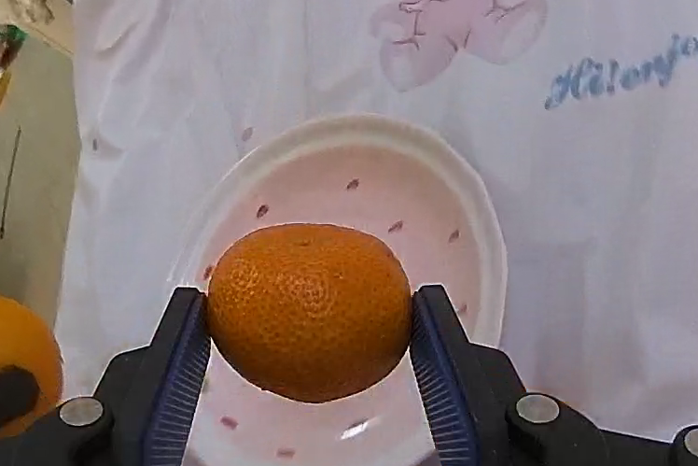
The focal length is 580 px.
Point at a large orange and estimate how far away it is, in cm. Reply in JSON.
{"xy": [309, 308], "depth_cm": 10.5}
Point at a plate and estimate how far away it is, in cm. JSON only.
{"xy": [386, 177], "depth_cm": 29.9}
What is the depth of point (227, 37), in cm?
42.5
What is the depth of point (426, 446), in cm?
20.2
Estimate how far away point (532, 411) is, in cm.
7.5
